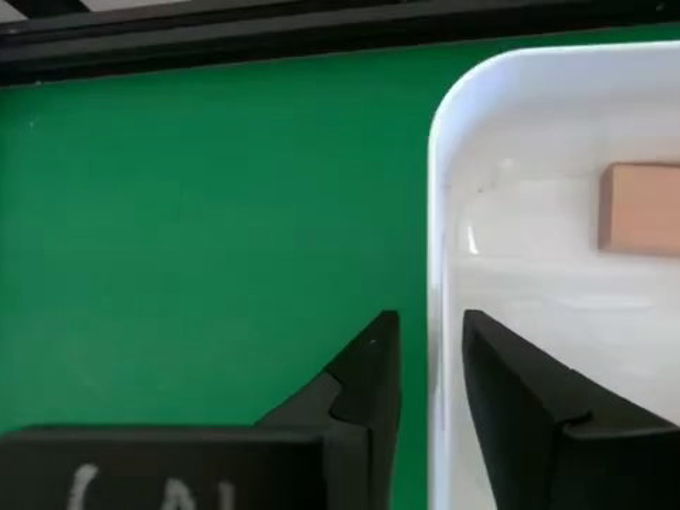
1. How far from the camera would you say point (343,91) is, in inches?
Around 8.0 in.
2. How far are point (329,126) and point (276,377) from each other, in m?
Straight line: 0.108 m.
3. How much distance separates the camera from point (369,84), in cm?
20.1 cm from the camera.
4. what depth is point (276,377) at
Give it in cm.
I'd estimate 18.8 cm.
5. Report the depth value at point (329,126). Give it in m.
Somewhere near 0.202 m.
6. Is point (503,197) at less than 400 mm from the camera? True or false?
true
